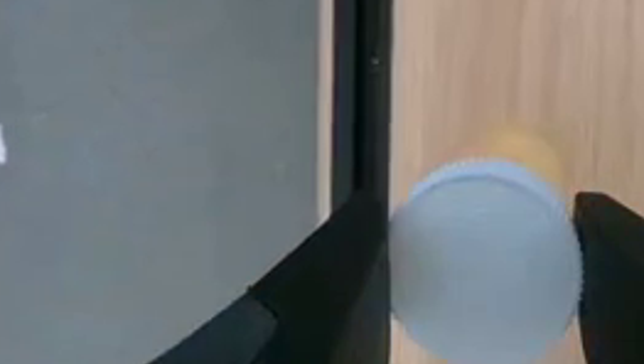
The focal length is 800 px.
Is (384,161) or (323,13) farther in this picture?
(323,13)

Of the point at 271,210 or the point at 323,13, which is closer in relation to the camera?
the point at 323,13

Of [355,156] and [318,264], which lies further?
[355,156]

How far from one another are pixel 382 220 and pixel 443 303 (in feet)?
0.044

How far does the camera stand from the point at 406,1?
173mm

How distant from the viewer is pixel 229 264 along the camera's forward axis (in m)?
1.188

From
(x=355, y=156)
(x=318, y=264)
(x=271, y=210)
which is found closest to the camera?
(x=318, y=264)

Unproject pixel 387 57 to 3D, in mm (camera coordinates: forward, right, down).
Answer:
(182, 15, -29)

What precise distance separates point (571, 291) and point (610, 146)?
0.072 meters

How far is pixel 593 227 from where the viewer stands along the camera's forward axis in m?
0.094

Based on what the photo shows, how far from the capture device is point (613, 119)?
159 mm

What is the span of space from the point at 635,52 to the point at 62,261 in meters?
1.242

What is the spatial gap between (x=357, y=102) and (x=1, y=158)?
124.5 cm

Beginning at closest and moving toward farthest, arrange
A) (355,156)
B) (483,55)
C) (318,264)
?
(318,264) → (483,55) → (355,156)

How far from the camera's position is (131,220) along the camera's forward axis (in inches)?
49.16

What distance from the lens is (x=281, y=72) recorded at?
44.80 inches

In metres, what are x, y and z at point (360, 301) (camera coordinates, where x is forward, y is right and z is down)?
(0.076, 0.004, 0.011)

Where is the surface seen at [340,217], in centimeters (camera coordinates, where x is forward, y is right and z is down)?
(9.9, 0.3, 0.4)

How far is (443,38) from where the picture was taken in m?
0.170

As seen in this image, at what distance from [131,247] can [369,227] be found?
3.922 ft

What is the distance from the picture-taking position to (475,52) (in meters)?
0.168

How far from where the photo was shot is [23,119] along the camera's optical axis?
1.314 m
